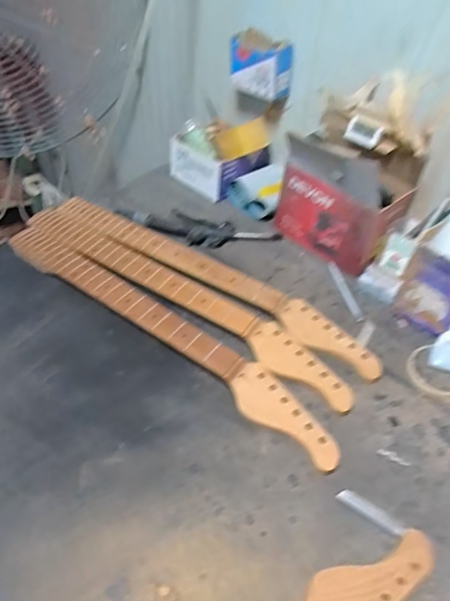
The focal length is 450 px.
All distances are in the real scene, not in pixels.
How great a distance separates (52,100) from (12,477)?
0.882 metres

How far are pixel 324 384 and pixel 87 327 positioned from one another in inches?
14.55

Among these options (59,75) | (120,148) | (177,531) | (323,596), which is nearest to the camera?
(323,596)

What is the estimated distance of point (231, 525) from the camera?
1.734 feet

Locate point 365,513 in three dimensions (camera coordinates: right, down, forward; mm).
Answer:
(167, 253, 536)

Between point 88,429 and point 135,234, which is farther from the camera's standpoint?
point 135,234

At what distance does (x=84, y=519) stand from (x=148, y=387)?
18.3cm

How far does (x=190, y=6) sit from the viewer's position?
1.056 meters

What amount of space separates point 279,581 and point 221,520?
0.292ft

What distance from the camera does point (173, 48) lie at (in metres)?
1.155

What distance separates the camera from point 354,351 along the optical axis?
0.680 m

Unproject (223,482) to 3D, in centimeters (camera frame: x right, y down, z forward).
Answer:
(-0.1, 22.6, 55.9)

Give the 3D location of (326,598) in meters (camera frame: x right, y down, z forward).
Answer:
(0.102, 0.298, 0.451)

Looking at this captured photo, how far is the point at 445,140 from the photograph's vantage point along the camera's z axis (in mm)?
713

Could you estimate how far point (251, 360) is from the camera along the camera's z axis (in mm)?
660

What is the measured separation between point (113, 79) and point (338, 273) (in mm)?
806

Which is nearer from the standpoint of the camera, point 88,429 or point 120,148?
point 88,429

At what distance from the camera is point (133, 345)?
68.6cm

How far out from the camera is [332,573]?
466mm

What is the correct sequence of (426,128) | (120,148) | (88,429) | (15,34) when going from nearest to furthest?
(88,429) < (426,128) < (15,34) < (120,148)

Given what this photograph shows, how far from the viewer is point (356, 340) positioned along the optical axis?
69.3 centimetres

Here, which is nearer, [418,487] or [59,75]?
[418,487]

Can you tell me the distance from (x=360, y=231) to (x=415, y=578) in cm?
49.7
